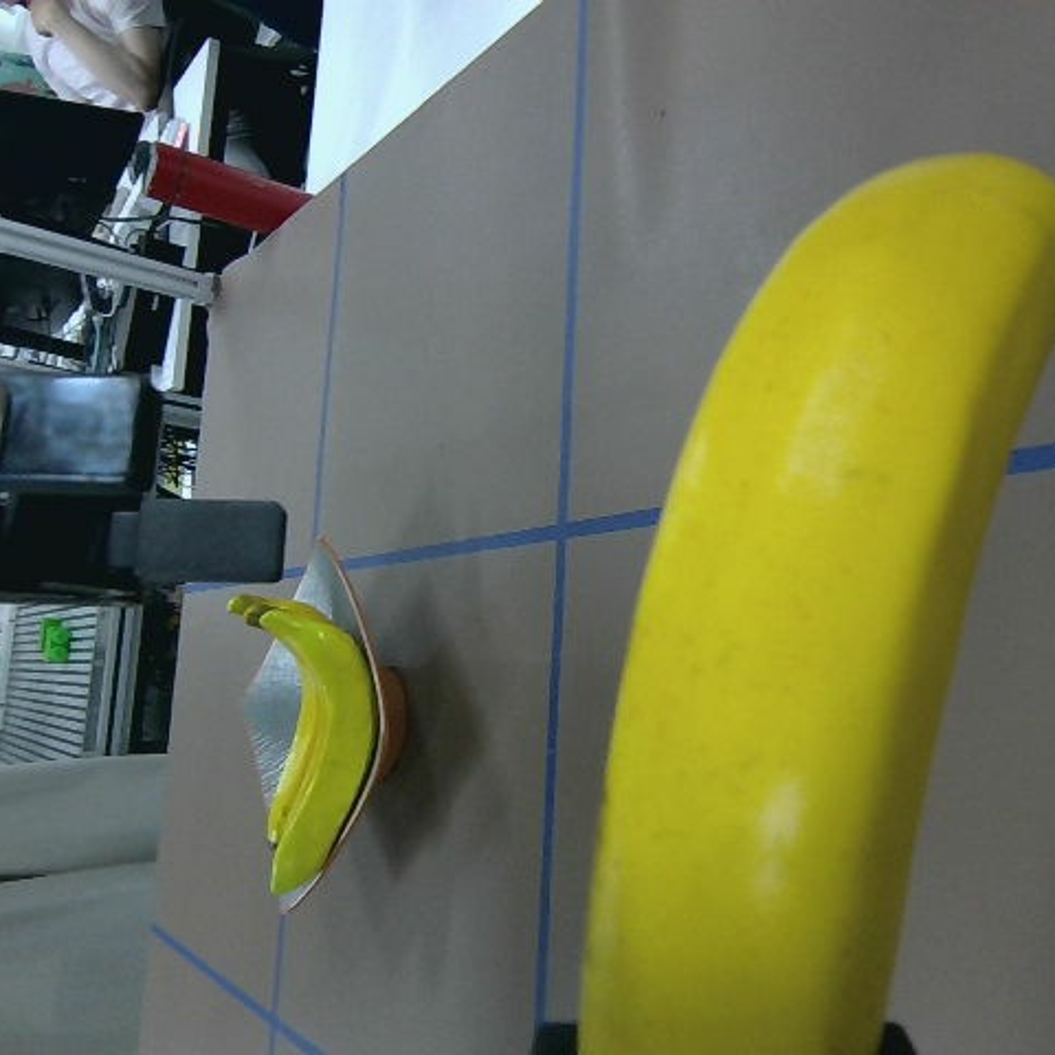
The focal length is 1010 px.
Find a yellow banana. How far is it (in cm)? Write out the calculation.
Location: (842, 462)
Endpoints: (648, 563), (954, 652)
Span in the image = sqrt((954 - 648)**2 + (652 - 563)**2) = 319 px
True span ~ 3.1 cm
Distance = focal length * true span / span in the image = 1010 * 3.1 / 319 = 9.8 cm
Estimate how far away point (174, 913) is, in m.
1.133
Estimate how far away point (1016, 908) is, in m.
0.380
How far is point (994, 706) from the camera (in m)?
0.397
